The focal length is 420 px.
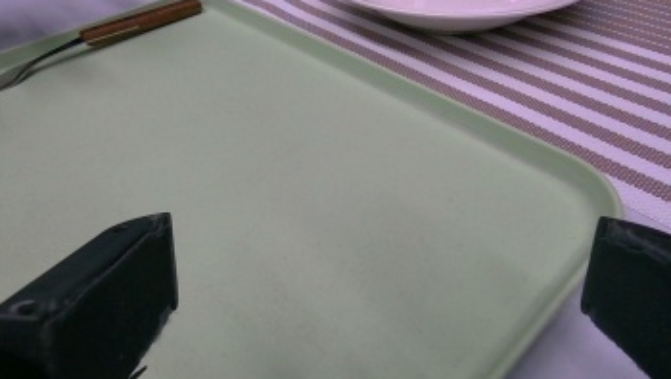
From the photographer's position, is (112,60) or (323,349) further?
(112,60)

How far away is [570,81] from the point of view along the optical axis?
250 mm

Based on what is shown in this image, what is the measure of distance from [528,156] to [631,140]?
6.0cm

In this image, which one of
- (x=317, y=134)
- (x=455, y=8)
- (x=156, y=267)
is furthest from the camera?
(x=455, y=8)

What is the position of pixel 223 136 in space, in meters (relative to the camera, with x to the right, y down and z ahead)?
(-0.062, -0.029, 0.232)

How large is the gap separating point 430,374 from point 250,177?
0.12m

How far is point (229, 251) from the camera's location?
17.6 centimetres

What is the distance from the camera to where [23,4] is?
16.10 inches

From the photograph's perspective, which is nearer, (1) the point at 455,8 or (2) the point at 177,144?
(2) the point at 177,144

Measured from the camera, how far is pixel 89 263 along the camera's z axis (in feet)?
0.22

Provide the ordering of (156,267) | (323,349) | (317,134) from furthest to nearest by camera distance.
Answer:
(317,134) > (323,349) > (156,267)

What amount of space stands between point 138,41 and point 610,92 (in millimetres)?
332

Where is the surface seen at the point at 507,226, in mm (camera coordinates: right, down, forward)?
(72, 16, 173)

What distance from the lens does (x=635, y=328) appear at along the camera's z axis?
0.256 ft

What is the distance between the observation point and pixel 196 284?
0.17 m

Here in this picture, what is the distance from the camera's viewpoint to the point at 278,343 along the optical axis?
0.15m

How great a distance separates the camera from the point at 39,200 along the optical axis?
208 millimetres

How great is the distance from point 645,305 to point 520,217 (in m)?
0.10

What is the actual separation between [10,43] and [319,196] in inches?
13.11

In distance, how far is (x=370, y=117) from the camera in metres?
0.23

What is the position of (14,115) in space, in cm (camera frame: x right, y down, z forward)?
(-20.5, -4.7, 26.4)

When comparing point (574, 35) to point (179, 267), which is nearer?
point (179, 267)

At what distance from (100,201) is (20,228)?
0.04m
